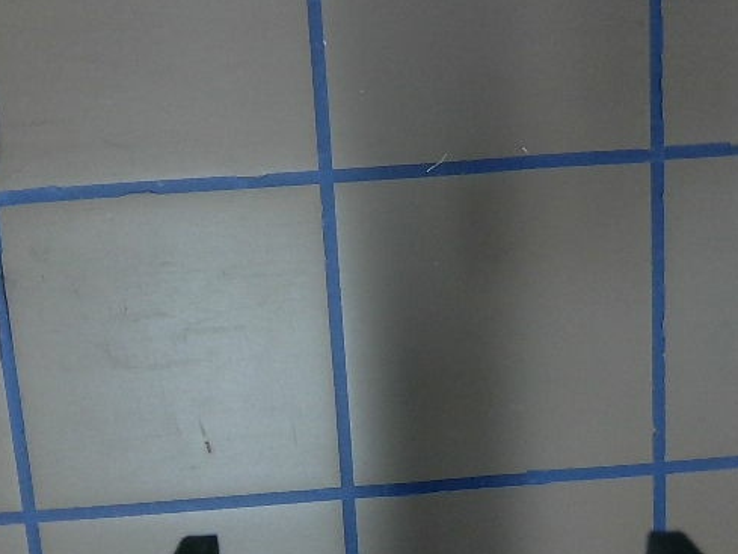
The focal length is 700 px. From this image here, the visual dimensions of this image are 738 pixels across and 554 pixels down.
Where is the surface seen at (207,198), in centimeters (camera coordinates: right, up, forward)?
(-11.6, 5.6, 50.3)

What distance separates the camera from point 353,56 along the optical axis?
494 mm

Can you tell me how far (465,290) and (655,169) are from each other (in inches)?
6.42

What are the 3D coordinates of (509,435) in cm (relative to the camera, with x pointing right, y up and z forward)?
(10.6, -12.0, 52.6)

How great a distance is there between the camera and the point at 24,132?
1.624 ft

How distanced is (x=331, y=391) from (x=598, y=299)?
0.210m

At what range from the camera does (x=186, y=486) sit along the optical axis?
0.525 meters

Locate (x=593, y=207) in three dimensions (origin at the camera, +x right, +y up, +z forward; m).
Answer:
(0.164, 0.051, 0.509)

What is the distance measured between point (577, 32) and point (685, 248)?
0.176 m

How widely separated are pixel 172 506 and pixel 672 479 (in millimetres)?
383

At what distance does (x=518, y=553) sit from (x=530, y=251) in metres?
0.235

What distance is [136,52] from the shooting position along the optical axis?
491 millimetres

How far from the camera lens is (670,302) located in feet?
1.698

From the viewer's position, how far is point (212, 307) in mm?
511

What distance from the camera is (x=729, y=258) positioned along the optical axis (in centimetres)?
51.5

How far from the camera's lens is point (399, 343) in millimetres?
517

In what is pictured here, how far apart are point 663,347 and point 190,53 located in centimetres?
40.5

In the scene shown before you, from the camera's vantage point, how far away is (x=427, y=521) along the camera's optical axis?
1.745 ft
